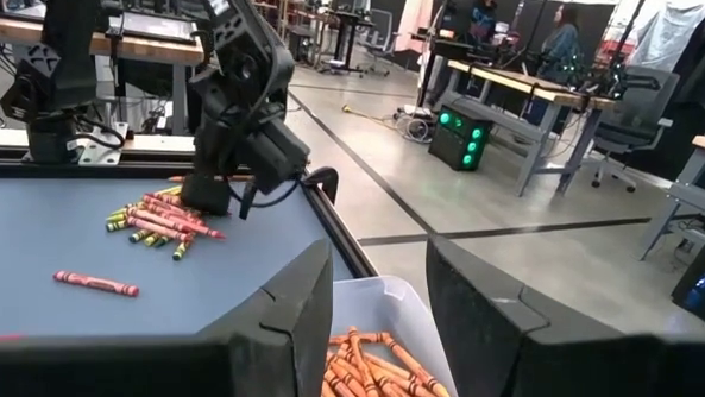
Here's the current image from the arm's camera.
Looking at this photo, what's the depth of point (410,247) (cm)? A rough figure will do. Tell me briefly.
About 212cm.
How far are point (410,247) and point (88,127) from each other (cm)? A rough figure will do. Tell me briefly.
Around 175cm.
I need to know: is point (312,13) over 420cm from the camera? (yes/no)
Yes
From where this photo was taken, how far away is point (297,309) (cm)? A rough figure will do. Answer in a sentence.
It's about 7cm away.
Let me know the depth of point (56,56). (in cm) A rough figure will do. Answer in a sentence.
I'd say 46cm.
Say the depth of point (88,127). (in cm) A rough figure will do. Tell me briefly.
Depth: 58cm.
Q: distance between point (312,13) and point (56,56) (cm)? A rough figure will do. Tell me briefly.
Around 548cm, point to point.
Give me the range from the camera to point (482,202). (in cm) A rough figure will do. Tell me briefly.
Close to 287cm.
